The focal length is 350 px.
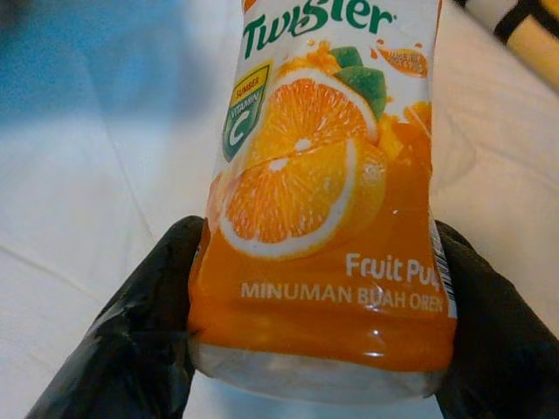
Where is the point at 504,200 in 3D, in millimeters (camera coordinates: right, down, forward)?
(76, -3, 118)

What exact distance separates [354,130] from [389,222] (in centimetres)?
1.9

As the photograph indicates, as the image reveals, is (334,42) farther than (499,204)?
No

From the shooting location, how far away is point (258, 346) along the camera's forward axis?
2.33 inches

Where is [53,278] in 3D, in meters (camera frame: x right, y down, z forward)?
(-0.075, 0.023, 0.120)

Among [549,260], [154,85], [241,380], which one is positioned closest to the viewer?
[241,380]

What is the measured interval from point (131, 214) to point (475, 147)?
12.1 cm

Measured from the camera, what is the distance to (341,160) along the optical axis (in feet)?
0.21

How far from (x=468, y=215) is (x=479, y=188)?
0.01 m

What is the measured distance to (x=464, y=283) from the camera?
70 mm

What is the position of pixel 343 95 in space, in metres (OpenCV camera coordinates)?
(0.013, -0.022, 0.070)

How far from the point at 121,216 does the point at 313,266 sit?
86mm

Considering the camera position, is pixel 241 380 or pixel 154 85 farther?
pixel 154 85

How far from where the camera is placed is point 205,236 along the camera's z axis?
0.07m

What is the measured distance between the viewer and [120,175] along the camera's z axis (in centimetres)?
12.6

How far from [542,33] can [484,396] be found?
0.386 feet

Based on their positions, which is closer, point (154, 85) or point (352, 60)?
point (352, 60)

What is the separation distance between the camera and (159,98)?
13.2 centimetres

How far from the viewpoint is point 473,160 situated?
121 millimetres

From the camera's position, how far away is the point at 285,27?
7.9cm

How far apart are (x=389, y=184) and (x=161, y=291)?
4.6 cm

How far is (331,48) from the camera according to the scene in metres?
0.07

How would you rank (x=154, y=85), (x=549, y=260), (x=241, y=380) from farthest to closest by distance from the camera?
1. (x=154, y=85)
2. (x=549, y=260)
3. (x=241, y=380)
